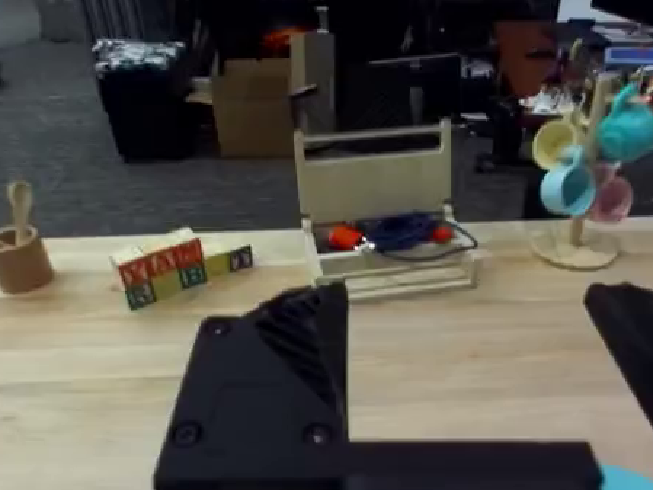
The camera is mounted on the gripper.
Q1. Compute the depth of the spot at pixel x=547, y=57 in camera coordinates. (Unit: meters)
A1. 2.008 m

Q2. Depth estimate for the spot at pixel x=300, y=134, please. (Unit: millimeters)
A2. 612 mm

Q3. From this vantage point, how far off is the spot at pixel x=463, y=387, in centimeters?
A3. 46.9 cm

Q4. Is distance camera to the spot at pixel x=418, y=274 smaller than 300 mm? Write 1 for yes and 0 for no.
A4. 0

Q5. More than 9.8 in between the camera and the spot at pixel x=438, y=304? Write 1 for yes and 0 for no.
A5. 1

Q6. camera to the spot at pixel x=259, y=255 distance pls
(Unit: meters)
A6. 0.675 m

